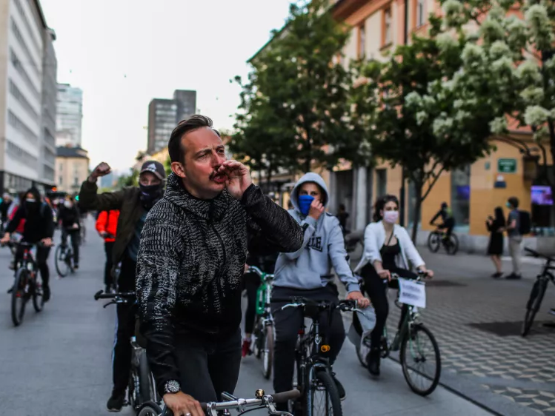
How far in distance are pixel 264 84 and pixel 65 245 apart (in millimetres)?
9004

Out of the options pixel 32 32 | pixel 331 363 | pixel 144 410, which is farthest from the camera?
pixel 32 32

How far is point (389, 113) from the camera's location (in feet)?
52.1

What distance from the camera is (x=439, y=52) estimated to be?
50.1 feet

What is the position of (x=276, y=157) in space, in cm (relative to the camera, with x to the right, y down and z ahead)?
(-3, -175, 2303)

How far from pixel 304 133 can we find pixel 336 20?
4.06 m

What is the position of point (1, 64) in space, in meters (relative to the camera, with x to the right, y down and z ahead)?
(-24.07, -12.58, 58.23)

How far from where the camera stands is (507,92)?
33.2 ft

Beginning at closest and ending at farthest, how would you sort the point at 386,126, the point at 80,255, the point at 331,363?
the point at 331,363 < the point at 386,126 < the point at 80,255

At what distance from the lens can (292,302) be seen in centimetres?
450

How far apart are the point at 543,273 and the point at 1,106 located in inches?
2342

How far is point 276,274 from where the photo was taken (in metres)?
4.94

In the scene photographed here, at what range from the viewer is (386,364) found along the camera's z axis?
7.14 m

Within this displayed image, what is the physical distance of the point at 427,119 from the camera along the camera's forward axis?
1382 cm

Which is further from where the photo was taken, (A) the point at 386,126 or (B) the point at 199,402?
(A) the point at 386,126

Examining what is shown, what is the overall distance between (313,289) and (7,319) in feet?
19.6

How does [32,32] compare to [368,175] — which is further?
[32,32]

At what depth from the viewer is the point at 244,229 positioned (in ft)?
8.87

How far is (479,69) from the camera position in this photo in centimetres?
1036

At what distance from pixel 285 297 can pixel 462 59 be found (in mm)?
7895

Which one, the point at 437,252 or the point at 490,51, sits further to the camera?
the point at 437,252

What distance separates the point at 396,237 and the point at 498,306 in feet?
18.5

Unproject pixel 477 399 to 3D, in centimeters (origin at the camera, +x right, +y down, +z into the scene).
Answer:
(167, 160, 558)
